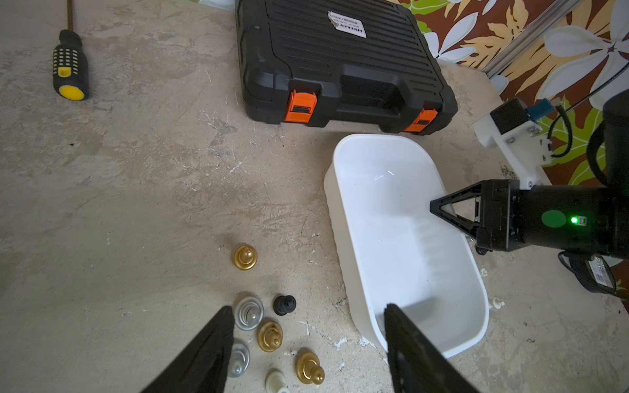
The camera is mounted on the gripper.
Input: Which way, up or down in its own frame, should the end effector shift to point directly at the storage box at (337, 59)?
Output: Up
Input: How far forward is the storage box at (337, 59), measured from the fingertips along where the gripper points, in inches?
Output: 12.0 inches
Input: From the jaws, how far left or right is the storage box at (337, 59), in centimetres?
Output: Right 3.7 centimetres
